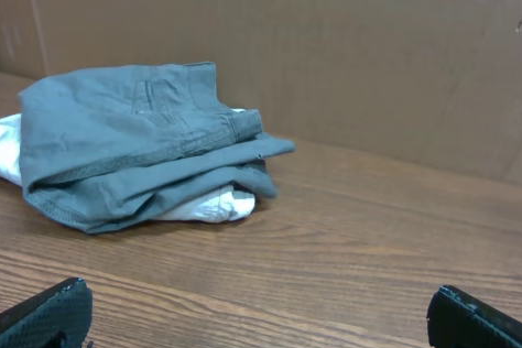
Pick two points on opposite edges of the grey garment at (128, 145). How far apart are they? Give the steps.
Real span ≈ 25.5 cm
Endpoints: (20, 160), (262, 128)
Apparent span = √((262 - 20)² + (160 - 128)²) = 244 px
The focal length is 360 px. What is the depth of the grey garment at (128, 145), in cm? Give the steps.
Depth = focal length · real span / apparent span = 360 · 25.5 / 244 = 37.6 cm
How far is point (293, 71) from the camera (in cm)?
56.1
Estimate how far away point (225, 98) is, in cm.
60.2
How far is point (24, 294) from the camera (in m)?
0.269
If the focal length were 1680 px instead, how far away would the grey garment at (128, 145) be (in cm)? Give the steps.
Depth = focal length · real span / apparent span = 1680 · 25.5 / 244 = 175.6 cm
